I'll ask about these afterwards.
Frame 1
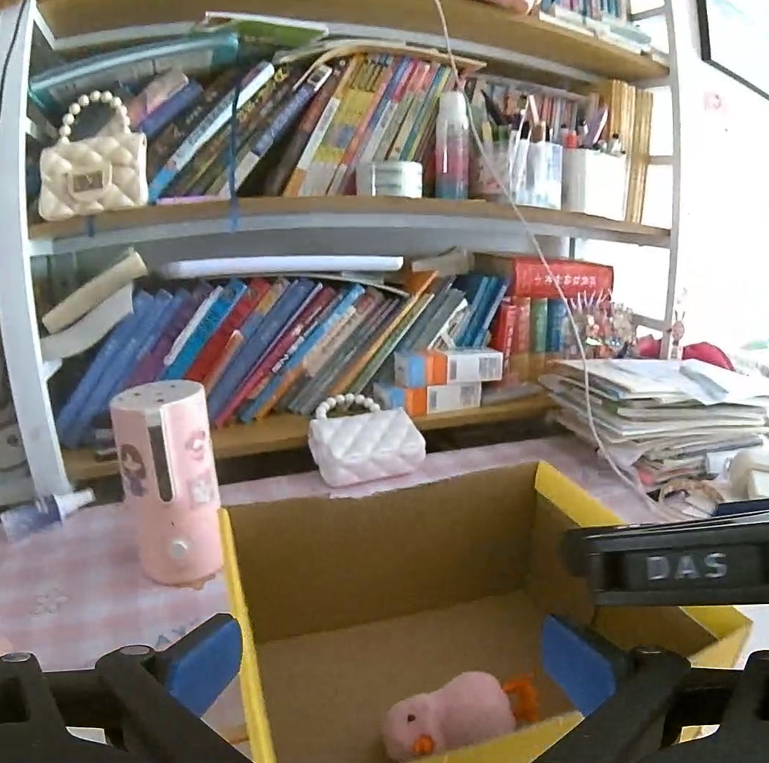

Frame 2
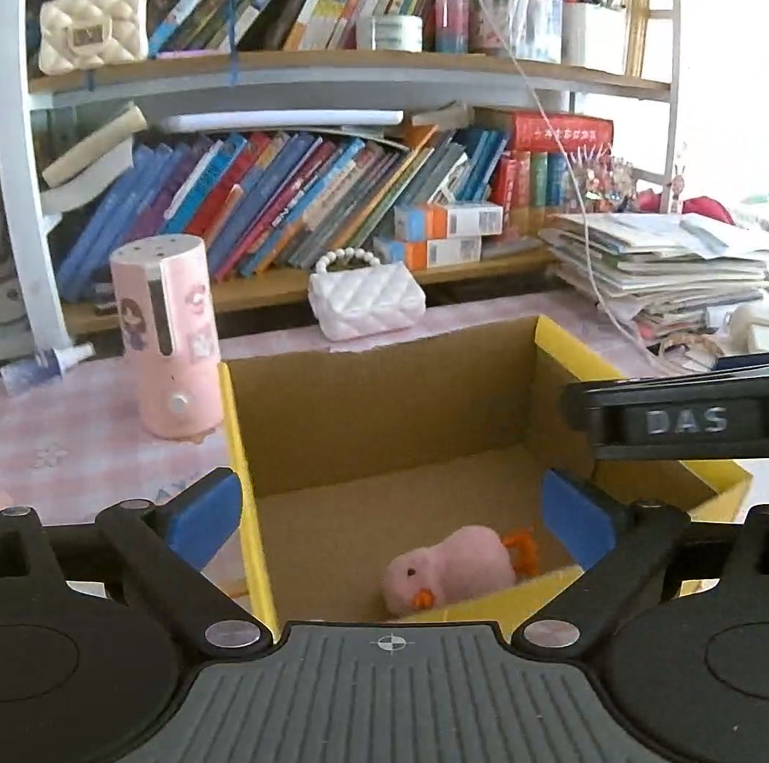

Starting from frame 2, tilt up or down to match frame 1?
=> Up
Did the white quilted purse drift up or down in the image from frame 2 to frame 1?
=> Down
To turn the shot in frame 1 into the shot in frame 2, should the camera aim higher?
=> No
